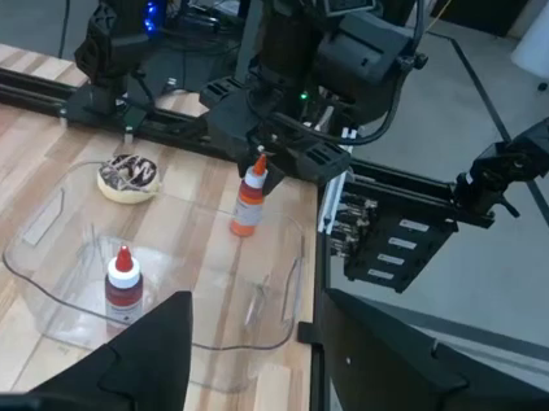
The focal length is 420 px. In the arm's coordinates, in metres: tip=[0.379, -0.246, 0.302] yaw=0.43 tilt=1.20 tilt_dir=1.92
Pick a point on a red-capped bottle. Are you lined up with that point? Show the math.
Red-capped bottle: at (121, 280)
Spot straight below the gripper: below the image
Error right in the image ~ -0.059 m
Error up in the image ~ 0.176 m
Image right, in the arm's axes = (cos(yaw), sin(yaw)) = (cos(0.43), sin(0.43)) = (0.909, 0.417)
Image up, in the arm's axes = (-sin(yaw), cos(yaw)) = (-0.417, 0.909)
Move = error right * image right + error up * image up = -0.059 * (0.909, 0.417) + 0.176 * (-0.417, 0.909) = (-0.127, 0.135) m
Goal = tip + move = (0.379, -0.246) + (-0.127, 0.135) = (0.252, -0.111) m
Length of the move = sqrt((-0.127)**2 + 0.135**2) = 0.185 m
Lined up (within 0.02 m)? 0.185 >= 0.02, so no
